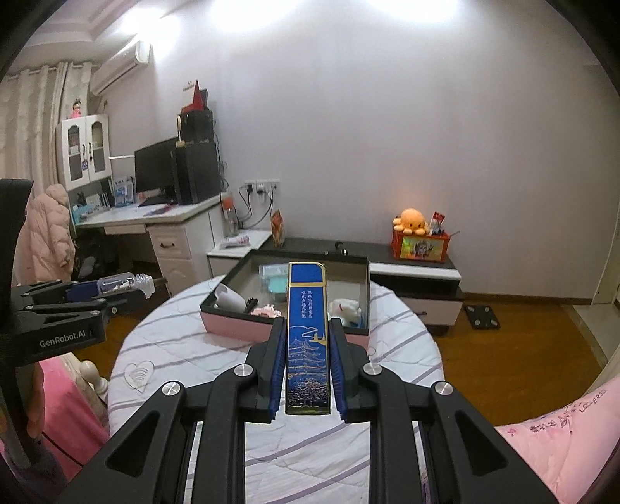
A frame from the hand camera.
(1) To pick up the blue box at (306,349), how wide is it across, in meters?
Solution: 0.017 m
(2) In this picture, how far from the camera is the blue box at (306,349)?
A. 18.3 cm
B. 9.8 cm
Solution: B. 9.8 cm
